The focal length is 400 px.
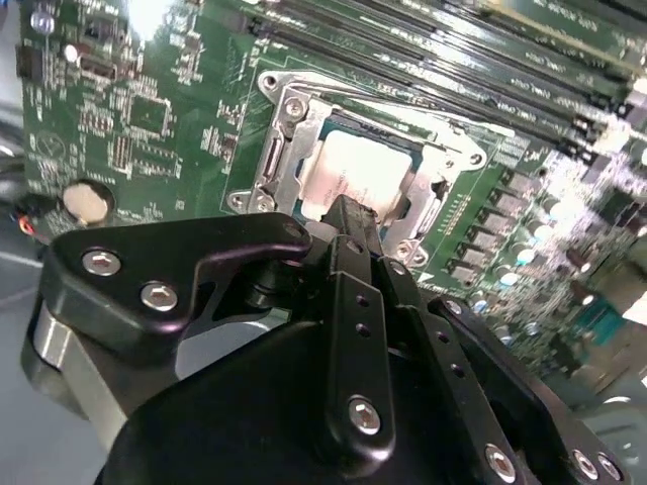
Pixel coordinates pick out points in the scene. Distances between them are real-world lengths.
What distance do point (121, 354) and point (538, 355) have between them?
0.246 meters

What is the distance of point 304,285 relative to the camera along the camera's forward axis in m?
0.112

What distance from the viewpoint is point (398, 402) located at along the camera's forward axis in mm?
78

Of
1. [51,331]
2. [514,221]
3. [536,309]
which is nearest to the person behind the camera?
[51,331]

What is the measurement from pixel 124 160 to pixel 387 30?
0.126 metres

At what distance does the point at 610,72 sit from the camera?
0.515ft

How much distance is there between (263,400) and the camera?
0.066 m

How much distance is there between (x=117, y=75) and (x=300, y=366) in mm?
138

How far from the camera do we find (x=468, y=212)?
19.3 centimetres

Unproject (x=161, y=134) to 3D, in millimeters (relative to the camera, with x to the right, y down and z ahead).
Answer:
(-71, -46, 175)

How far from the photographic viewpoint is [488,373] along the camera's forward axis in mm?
102

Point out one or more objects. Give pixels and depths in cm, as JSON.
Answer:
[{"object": "coin battery", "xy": [86, 200], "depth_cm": 18.5}, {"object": "cpu", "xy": [344, 170], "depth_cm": 17.4}, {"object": "metal-framed socket", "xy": [281, 152], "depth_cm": 17.2}]

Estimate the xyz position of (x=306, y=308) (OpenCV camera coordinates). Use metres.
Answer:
(-0.004, 0.018, 0.107)

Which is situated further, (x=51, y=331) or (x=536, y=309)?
(x=536, y=309)

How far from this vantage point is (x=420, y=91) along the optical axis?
162 mm

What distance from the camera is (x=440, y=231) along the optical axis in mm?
198

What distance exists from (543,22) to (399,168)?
0.076 m

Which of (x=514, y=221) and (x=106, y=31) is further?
(x=514, y=221)
